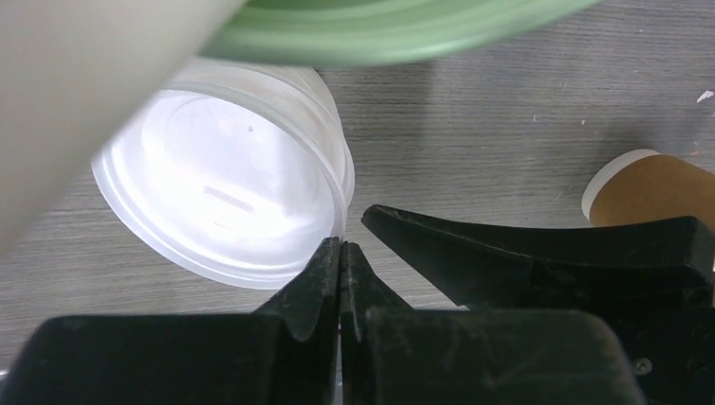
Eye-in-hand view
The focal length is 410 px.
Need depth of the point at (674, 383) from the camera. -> 10.8 centimeters
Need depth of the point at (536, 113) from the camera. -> 23.4 centimeters
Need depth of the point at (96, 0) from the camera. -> 15.1 centimeters
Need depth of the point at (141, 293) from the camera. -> 24.5 centimeters
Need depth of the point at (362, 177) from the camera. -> 23.2 centimeters
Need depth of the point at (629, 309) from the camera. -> 13.6 centimeters
